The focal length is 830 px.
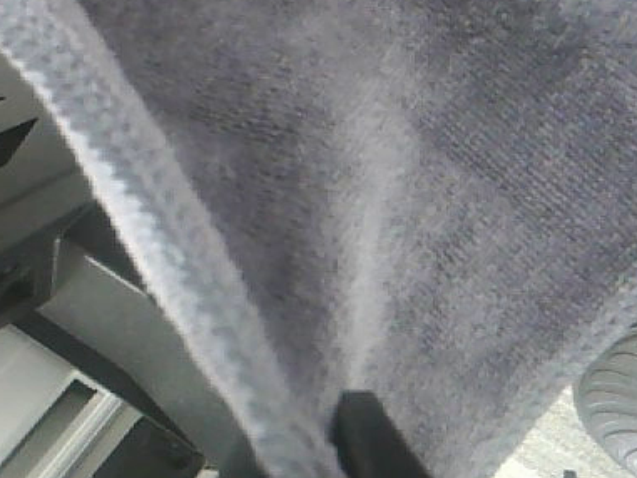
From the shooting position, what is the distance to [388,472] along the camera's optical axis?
0.306ft

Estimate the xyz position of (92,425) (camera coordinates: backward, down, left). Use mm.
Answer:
(-362, 81, 98)

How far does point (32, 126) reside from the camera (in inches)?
12.53

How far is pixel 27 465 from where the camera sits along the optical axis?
0.347 m

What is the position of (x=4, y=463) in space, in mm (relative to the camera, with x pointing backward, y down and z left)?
(-340, 91, 127)

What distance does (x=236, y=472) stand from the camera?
93mm

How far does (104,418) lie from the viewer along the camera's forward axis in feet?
1.192

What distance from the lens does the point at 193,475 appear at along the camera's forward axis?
351mm

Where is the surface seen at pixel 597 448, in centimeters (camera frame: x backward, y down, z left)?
(-122.1, 30.4, -40.4)

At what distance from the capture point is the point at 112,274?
0.314 m

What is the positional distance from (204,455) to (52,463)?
6.3cm

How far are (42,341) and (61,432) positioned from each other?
40 millimetres

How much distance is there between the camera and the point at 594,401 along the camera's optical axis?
1.141 metres

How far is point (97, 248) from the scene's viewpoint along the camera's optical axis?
1.030ft
